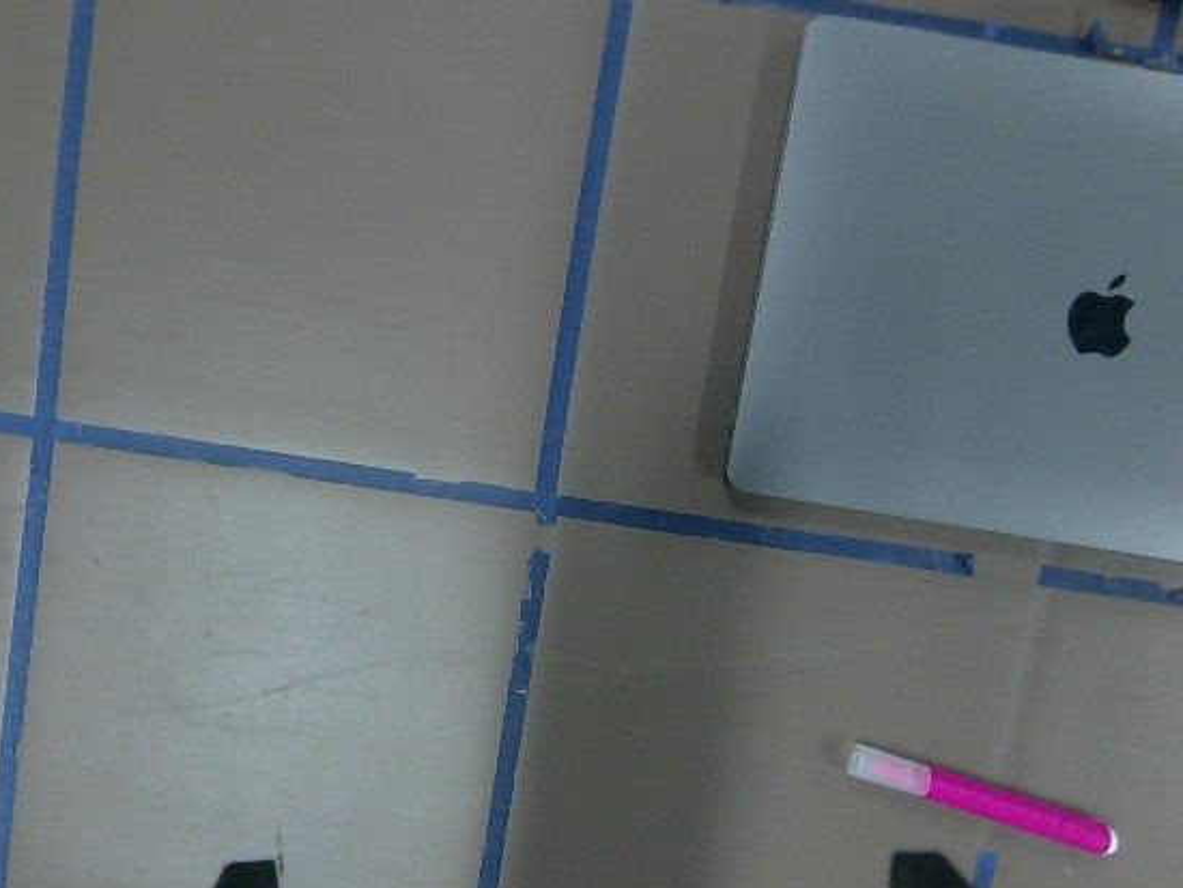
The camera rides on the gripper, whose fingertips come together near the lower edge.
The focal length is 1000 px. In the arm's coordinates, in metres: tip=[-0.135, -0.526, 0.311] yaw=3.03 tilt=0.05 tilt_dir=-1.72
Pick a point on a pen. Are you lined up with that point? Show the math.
Pen: pixel (941, 785)
Spot straight below the gripper: (530, 596)
Gap right in the image ≈ 0.195 m
Gap up in the image ≈ -0.095 m
Image right, in the arm's axes = (cos(yaw), sin(yaw)) = (cos(3.03), sin(3.03)) = (-0.994, 0.111)
Image up, in the arm's axes = (-sin(yaw), cos(yaw)) = (-0.111, -0.994)
Move = gap right × image right + gap up × image up = 0.195 × (-0.994, 0.111) + (-0.095) × (-0.111, -0.994) = (-0.183, 0.116) m
Goal = tip + move = (-0.135, -0.526) + (-0.183, 0.116) = (-0.318, -0.410) m
Length of the move = √((-0.183)² + 0.116²) = 0.217 m
Lined up (within 0.02 m)? 0.217 ≥ 0.02, so no
